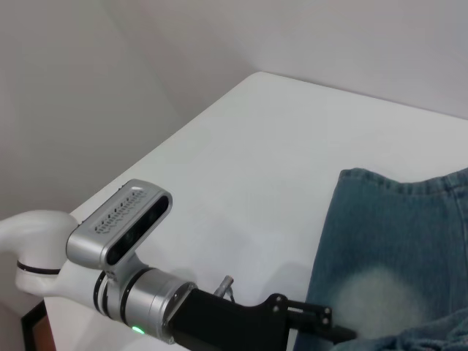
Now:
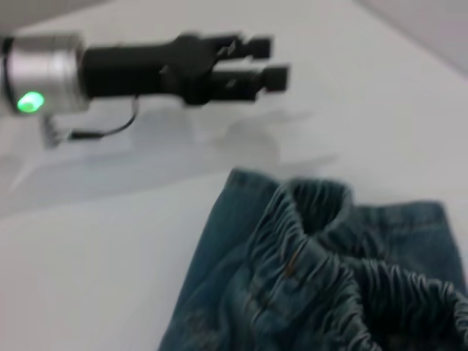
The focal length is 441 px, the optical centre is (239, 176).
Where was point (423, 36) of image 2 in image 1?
[371, 88]
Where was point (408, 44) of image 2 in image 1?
[365, 97]
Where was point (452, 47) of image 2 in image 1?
[390, 89]
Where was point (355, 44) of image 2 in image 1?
[330, 110]
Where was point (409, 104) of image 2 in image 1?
[376, 135]
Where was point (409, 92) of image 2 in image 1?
[374, 128]
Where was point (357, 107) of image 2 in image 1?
[344, 150]
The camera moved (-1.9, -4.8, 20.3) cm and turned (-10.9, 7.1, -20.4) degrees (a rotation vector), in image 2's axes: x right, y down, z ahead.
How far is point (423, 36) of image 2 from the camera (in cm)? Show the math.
Same point in image 1: (371, 88)
Lens distortion: small
Corrected for the turn = (371, 88) rotated by (10.9, -7.1, 20.4) degrees = (356, 47)
Shift in x = 356 − 423 = -67 px
Pixels from centre = 356 − 239 = 117 px
Depth = (focal length × move right − pixels from centre × move ahead) / shift = (441 × (-1.9) − 117 × 20.3) / (-67) = (-837.9 − 2375.1) / (-67) = -3213 / (-67) = 48.0 cm
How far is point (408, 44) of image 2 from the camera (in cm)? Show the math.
Same point in image 1: (365, 97)
Lens distortion: small
Corrected for the turn = (365, 97) rotated by (10.9, -7.1, 20.4) degrees = (347, 53)
Shift in x = 347 − 408 = -61 px
Pixels from centre = 347 − 239 = 108 px
Depth = (focal length × move right − pixels from centre × move ahead) / shift = (441 × (-1.9) − 108 × 20.3) / (-61) = (-837.9 − 2192.4) / (-61) = -3030.3 / (-61) = 49.7 cm
